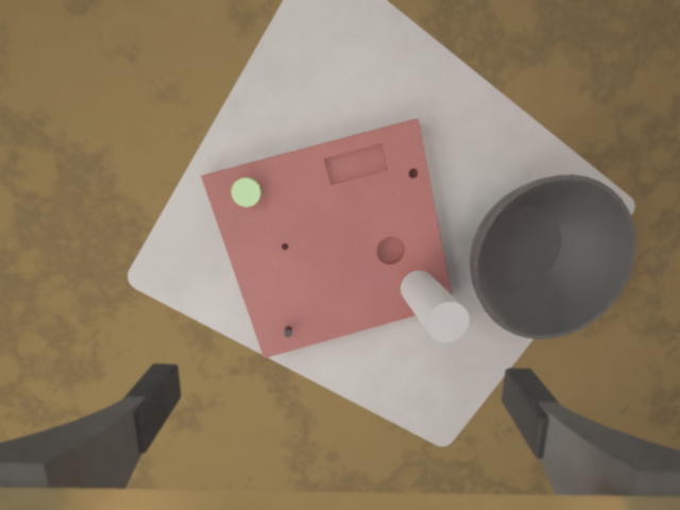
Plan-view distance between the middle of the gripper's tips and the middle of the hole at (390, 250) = 5.6 centimetres
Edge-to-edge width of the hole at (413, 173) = 0.7 centimetres
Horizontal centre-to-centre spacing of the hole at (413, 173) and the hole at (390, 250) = 5.7 centimetres
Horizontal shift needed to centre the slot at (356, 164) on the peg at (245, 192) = 7.6 centimetres
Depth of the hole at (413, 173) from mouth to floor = 1.0 centimetres
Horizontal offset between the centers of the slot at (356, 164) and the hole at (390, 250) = 6.7 centimetres
